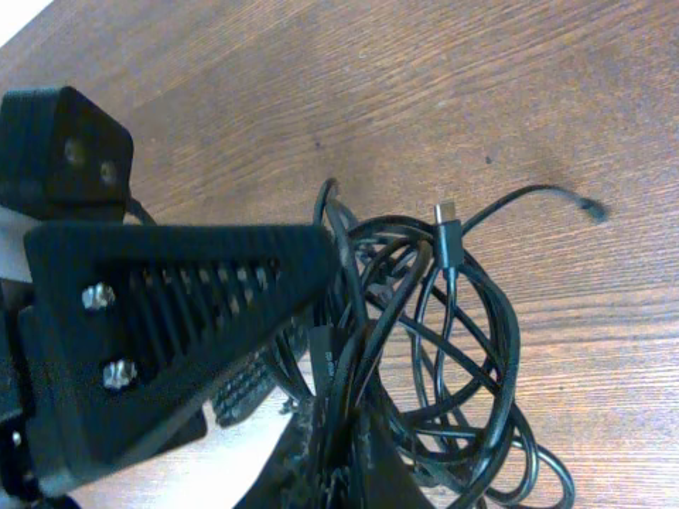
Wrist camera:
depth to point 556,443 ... 11.3 inches.
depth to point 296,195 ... 14.1 inches.
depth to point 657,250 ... 9.9 inches.
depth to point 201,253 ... 4.8 inches.
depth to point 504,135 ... 11.1 inches.
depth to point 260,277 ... 5.0 inches.
